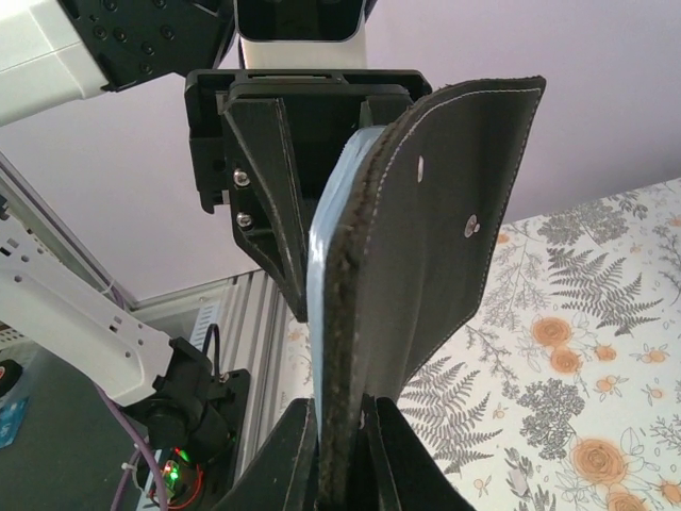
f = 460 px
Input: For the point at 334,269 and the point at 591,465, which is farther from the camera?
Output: point at 591,465
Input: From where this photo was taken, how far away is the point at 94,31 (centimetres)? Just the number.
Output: 23.1
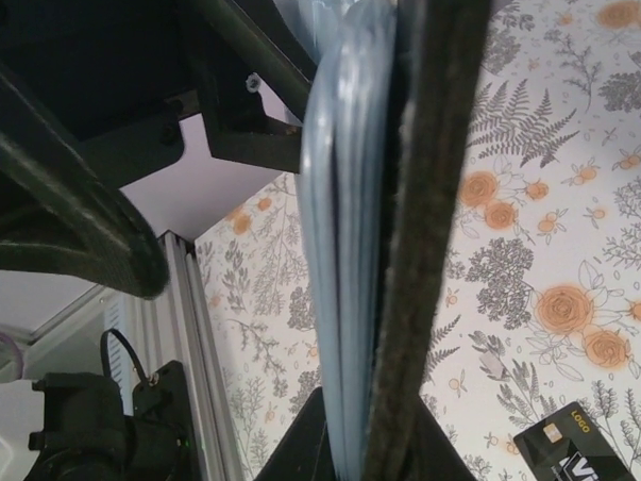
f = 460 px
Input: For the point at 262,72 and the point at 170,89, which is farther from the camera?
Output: point at 170,89
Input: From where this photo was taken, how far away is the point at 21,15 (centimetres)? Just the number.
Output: 11.3
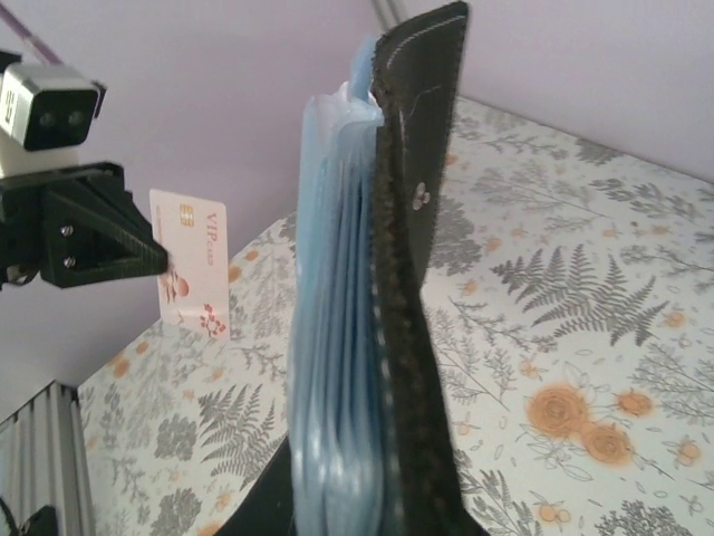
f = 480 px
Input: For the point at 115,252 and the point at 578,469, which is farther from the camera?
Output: point at 578,469
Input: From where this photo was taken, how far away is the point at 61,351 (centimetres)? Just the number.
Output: 69.5
